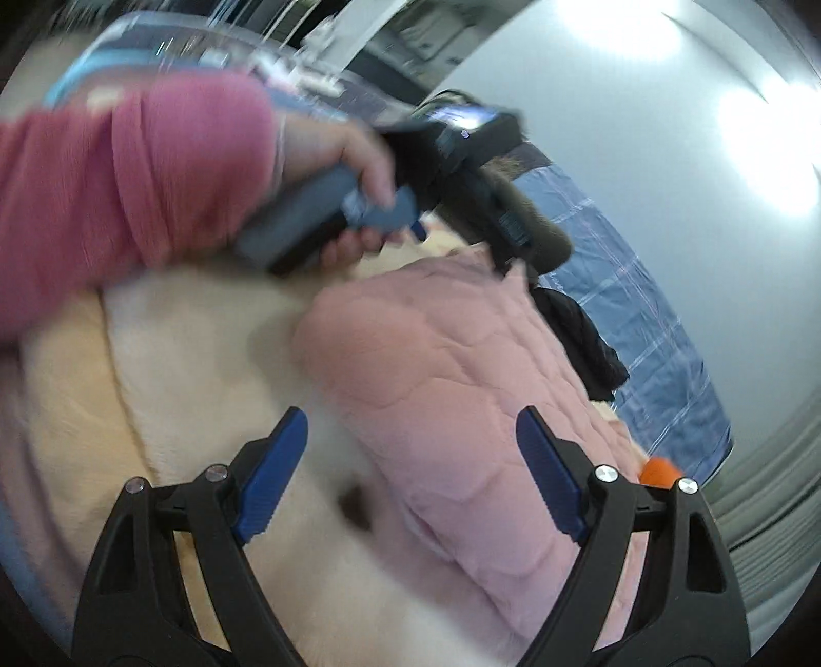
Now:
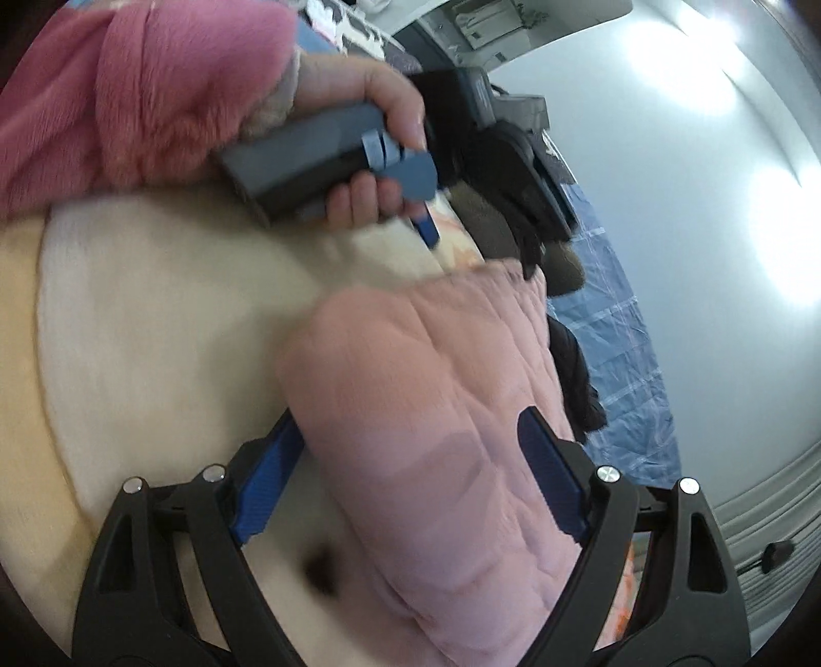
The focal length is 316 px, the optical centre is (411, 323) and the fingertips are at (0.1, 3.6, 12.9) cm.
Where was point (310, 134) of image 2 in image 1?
[299, 206]
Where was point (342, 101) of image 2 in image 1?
[321, 170]
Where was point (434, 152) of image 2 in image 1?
[410, 179]
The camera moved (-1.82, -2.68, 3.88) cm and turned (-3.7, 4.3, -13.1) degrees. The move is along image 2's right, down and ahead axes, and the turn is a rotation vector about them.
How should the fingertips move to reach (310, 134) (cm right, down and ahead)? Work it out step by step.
Same point in image 1: (299, 206)
Lens distortion: too large to triangulate
Estimated depth ≈ 12.1 cm
Right of the camera ≈ -4.6 cm
Down from the camera ≈ -8.7 cm
Offset = (right, down, depth) - fingertips = (-4.6, -8.7, 12.1) - (0.1, 3.6, 12.9) = (-4.7, -12.3, -0.8) cm
Is that point where the fingertips would close? no
